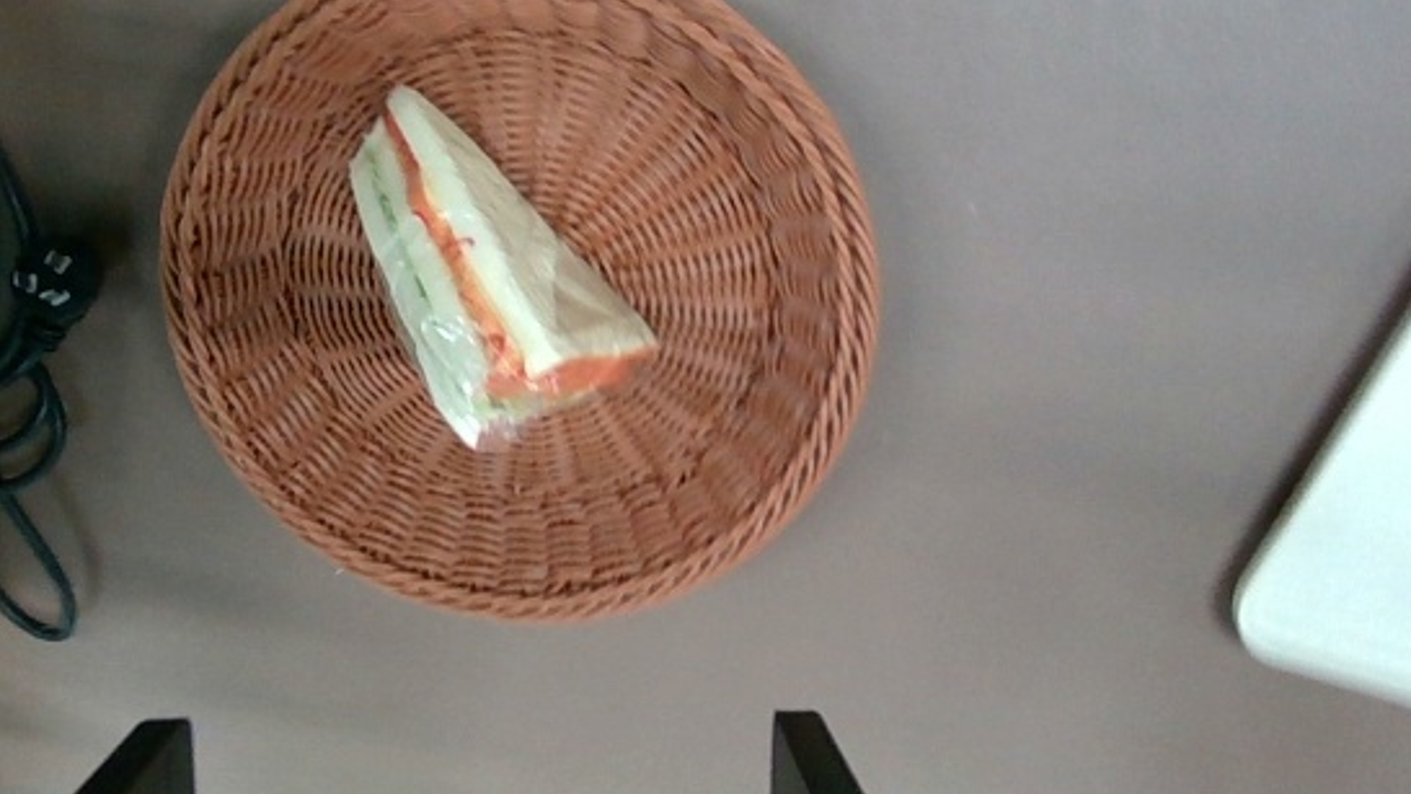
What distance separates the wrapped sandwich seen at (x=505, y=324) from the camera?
34.1 cm

